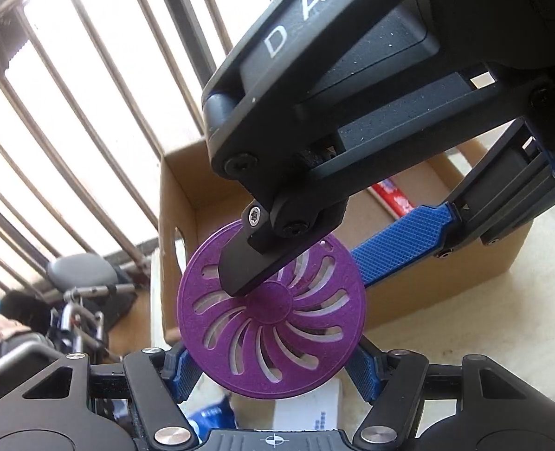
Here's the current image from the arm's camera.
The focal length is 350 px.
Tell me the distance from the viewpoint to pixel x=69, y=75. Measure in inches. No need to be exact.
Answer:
Depth: 22 inches.
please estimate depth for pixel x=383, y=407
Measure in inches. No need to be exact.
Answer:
Close to 3 inches.
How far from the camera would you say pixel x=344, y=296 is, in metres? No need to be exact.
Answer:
About 0.11 metres.
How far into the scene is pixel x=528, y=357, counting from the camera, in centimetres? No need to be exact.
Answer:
Around 28 centimetres.
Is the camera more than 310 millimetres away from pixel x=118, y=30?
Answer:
Yes
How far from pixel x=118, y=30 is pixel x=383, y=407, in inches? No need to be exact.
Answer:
27 inches or so.
